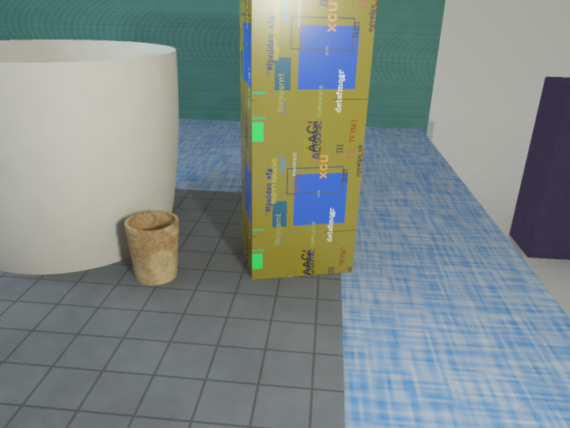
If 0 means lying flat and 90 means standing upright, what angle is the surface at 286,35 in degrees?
90°.
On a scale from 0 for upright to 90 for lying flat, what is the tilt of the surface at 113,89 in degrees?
0°.
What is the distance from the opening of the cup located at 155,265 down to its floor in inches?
2.0 in.
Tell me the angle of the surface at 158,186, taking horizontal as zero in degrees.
83°.
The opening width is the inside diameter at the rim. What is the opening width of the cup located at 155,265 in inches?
1.6 in.
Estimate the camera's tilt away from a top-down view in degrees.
67°.
